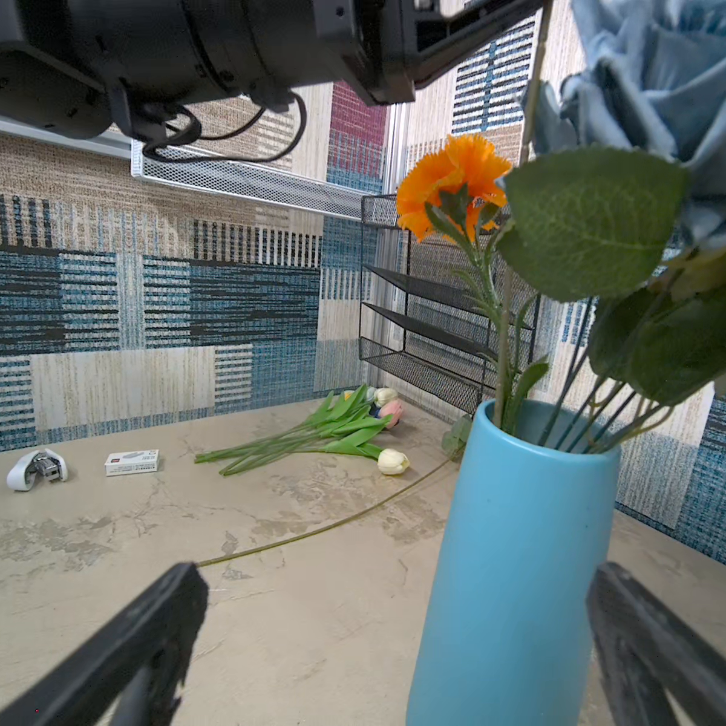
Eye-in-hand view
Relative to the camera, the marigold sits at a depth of ten inches.
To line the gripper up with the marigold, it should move two inches to the right and three inches up.
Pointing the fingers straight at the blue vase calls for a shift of two inches to the right and five inches down.
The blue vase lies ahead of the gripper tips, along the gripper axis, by two inches.
